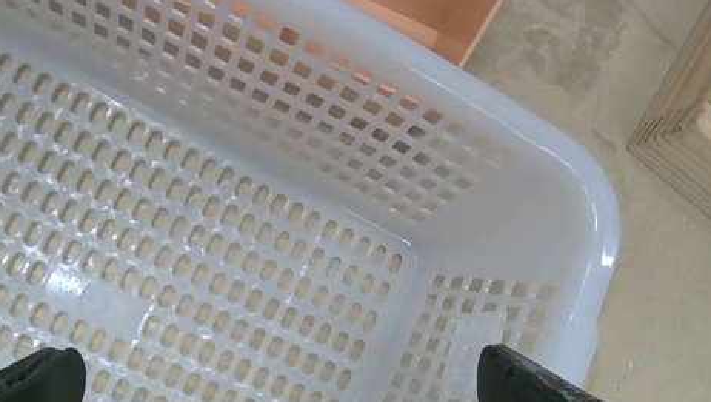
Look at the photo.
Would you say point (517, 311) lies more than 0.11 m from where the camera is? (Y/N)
Y.

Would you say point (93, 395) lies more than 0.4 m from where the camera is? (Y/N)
N.

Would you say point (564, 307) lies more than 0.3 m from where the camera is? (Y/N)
N.

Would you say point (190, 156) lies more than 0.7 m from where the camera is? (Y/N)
N.

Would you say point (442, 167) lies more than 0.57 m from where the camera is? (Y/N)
N.

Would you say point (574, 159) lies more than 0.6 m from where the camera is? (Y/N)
N.

